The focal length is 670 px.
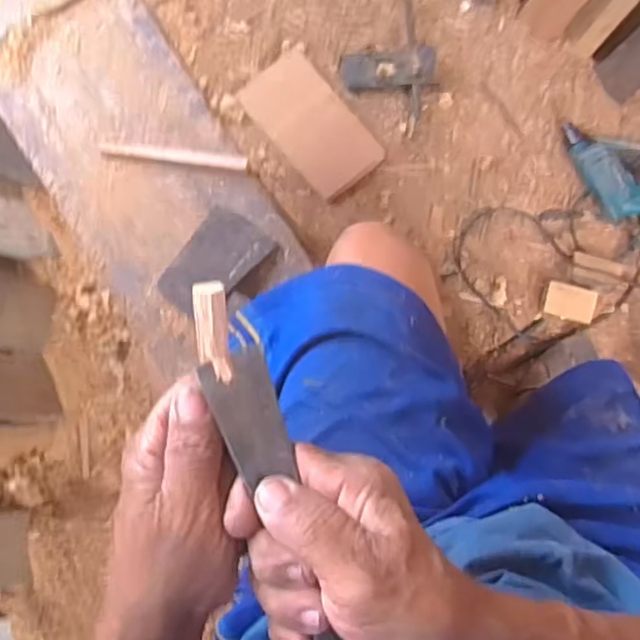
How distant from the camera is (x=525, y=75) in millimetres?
1305

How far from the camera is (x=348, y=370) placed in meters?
0.549

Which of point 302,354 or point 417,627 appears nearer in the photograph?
point 417,627

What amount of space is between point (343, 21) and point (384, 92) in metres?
0.153

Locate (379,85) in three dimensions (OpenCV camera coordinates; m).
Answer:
(0.115, -0.449, 1.294)

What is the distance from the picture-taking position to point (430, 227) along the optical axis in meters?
1.290

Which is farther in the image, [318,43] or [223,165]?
[318,43]

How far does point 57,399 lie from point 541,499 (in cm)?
88.2

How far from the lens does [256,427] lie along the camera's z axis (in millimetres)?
321

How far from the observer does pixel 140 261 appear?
27.52 inches

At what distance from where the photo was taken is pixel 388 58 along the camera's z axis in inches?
50.41

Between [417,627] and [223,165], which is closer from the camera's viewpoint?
[417,627]

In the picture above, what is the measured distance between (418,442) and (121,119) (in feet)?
1.482

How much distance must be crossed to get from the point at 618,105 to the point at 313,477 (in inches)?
49.60

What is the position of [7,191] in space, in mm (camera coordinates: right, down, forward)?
(-502, -207, 1134)

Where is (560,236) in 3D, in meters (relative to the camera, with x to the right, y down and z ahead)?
(0.467, -0.162, 1.275)

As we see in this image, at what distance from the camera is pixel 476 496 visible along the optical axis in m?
0.519

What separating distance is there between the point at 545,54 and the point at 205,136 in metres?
0.873

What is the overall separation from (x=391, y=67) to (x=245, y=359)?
1090mm

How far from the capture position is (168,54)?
711 mm

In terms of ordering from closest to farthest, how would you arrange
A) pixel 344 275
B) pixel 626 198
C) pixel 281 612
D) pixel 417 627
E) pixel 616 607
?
1. pixel 417 627
2. pixel 281 612
3. pixel 616 607
4. pixel 344 275
5. pixel 626 198

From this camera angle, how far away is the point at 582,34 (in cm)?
125.4

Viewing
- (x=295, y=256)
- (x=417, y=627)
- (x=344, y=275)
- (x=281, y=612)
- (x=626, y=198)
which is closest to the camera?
(x=417, y=627)
